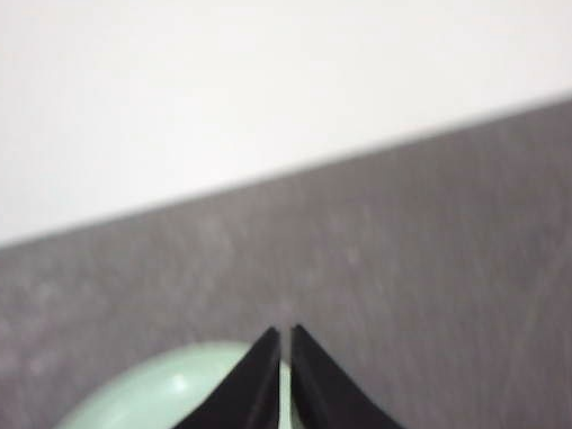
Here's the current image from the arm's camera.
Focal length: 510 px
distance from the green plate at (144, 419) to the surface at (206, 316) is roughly 0.120 meters
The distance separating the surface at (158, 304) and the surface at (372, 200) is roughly 0.263 meters.
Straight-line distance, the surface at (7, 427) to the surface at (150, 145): 0.447 meters.
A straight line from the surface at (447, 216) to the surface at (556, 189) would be 0.102 meters long.
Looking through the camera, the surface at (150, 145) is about 0.765 meters away.
